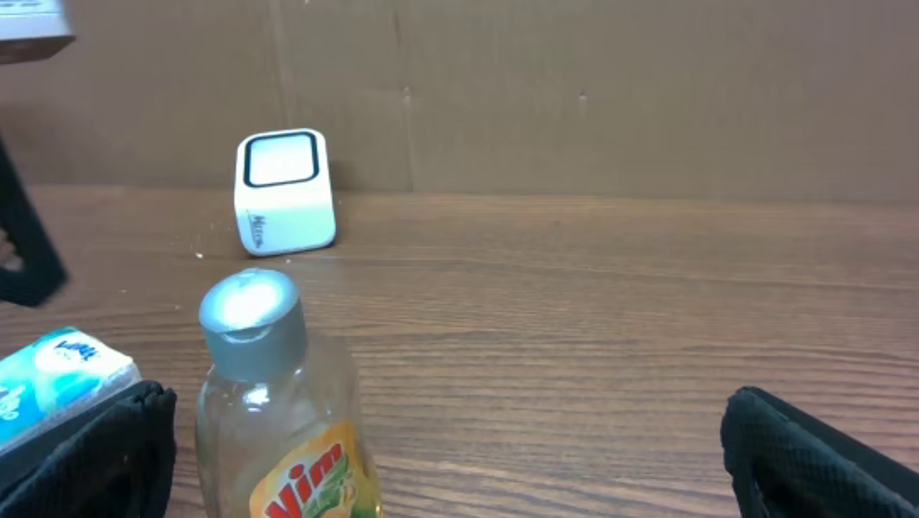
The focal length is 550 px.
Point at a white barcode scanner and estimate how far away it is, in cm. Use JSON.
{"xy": [285, 215], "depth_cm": 51.1}
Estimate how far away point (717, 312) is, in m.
0.416
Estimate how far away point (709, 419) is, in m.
0.324
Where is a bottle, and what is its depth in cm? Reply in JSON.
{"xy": [285, 464], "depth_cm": 17.8}
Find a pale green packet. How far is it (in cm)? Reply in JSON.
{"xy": [37, 388], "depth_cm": 21.2}
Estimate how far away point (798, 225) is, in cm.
53.7
